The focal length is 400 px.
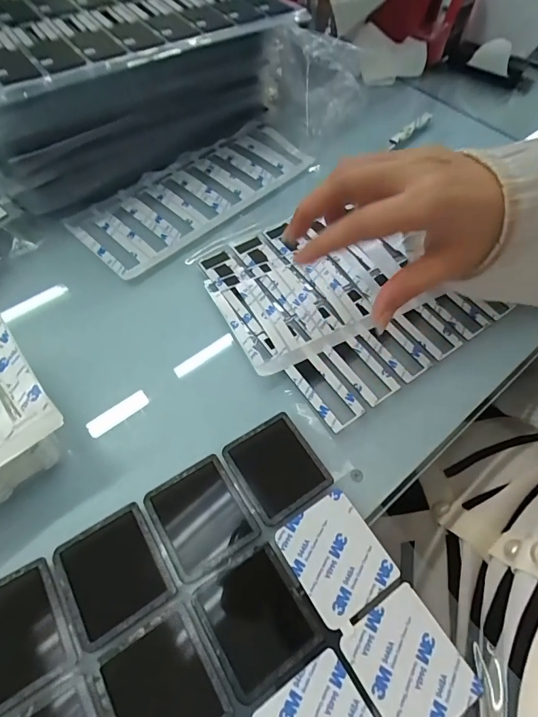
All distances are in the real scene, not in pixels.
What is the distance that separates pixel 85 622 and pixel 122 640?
0.072 ft

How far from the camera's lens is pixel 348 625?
0.205 meters

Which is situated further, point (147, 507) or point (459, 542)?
point (459, 542)

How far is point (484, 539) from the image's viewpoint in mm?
276

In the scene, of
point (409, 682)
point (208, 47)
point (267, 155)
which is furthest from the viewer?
point (267, 155)

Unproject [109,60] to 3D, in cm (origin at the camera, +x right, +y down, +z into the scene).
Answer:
(-12.4, -23.2, 30.8)

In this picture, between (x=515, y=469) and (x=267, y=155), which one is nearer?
(x=515, y=469)

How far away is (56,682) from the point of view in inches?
7.32

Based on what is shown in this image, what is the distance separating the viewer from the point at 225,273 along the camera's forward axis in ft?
1.061

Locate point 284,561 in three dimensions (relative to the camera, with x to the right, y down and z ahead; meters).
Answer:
(0.008, 0.112, 0.219)

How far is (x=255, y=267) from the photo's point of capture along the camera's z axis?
32.8cm

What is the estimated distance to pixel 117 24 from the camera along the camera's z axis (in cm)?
33.6

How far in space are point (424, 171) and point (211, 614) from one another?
0.857ft

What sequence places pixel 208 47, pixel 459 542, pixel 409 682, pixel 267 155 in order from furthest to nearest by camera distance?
pixel 267 155 > pixel 208 47 > pixel 459 542 > pixel 409 682

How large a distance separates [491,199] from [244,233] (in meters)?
0.196

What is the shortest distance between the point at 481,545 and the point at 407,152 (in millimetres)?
261

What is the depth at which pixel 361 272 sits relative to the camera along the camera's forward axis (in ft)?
1.060

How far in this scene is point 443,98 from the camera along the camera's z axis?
48.8cm

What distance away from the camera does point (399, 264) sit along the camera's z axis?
0.333m

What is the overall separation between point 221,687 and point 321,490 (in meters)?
0.107

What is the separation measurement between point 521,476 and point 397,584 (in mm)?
155

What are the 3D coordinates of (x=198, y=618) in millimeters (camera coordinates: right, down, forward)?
(-36, 133, 203)

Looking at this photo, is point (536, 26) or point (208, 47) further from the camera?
point (536, 26)
